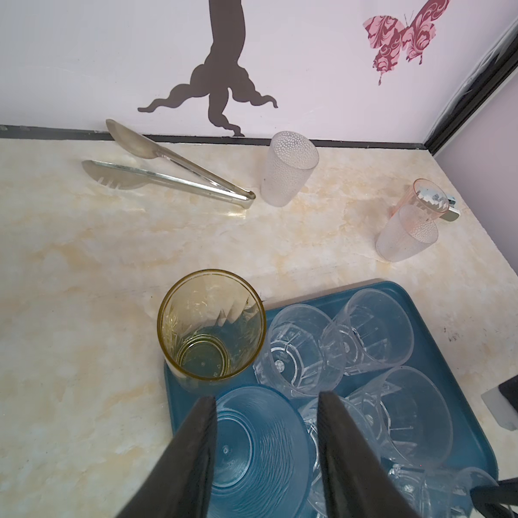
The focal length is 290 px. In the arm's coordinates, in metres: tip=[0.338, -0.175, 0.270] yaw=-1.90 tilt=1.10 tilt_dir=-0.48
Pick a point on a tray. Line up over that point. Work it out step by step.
Tray: at (472, 452)
Where the gripper would land: (193, 448)
Error right in the image ≈ 0.356 m
Error up in the image ≈ -0.003 m
Image right, in the arm's axes = (cos(yaw), sin(yaw)) = (cos(-1.90), sin(-1.90)) = (-0.323, -0.946)
Image up, in the arm's axes = (-sin(yaw), cos(yaw)) = (0.946, -0.323)
Move = error right * image right + error up * image up = 0.356 * (-0.323, -0.946) + (-0.003) * (0.946, -0.323) = (-0.118, -0.336) m
Target = tip + move = (0.338, -0.175) + (-0.118, -0.336) = (0.220, -0.511) m
Length of the move = sqrt((-0.118)^2 + (-0.336)^2) = 0.356 m
Lined up to begin with (within 0.02 m)? 0.356 >= 0.02, so no
